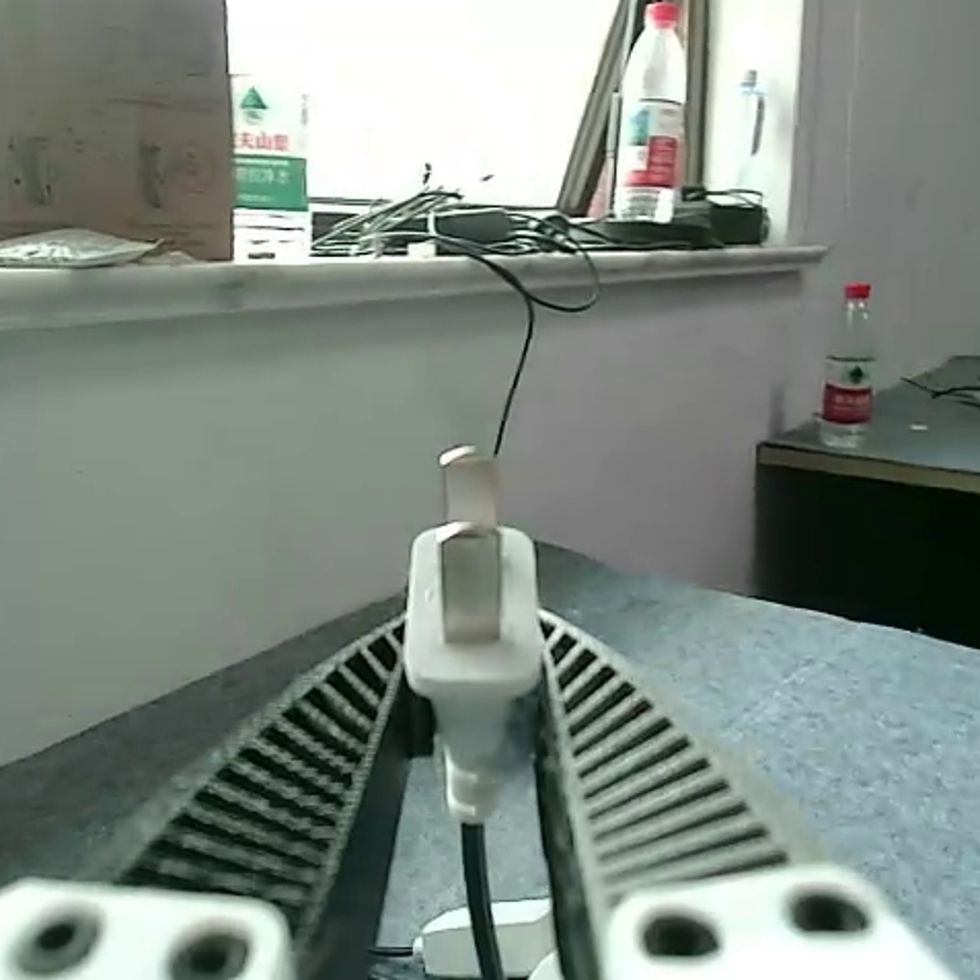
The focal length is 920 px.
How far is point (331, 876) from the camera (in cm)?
8.4
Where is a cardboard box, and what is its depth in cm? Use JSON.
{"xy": [40, 111], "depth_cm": 51.5}
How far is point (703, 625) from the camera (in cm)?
70.0
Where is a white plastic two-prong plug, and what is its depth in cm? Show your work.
Position in the image: (473, 646)
Edge pixels: (405, 635), (541, 635)
Apparent size = 541 − 405 = 136 px
True size ≈ 1.7 cm
Distance from the camera = focal length × true size / apparent size = 920 × 1.7 / 136 = 11.5 cm
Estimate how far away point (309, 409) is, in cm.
63.4
